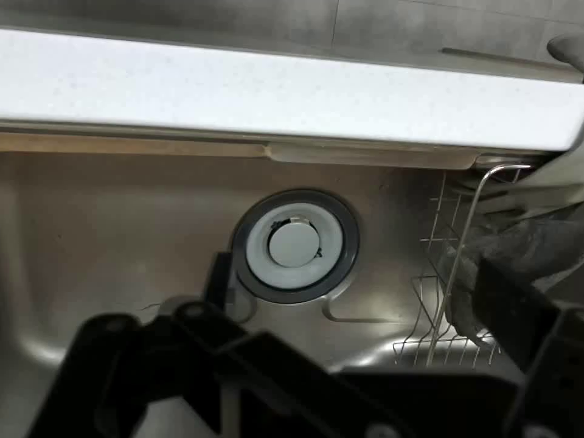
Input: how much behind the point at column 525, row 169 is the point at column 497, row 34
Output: 15.4 cm
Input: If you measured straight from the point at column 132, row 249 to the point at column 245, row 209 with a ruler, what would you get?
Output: 15.4 cm
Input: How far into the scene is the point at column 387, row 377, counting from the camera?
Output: 9.5 cm
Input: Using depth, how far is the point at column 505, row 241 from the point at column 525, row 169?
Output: 12.3 cm
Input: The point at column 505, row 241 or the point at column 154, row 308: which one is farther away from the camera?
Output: The point at column 154, row 308
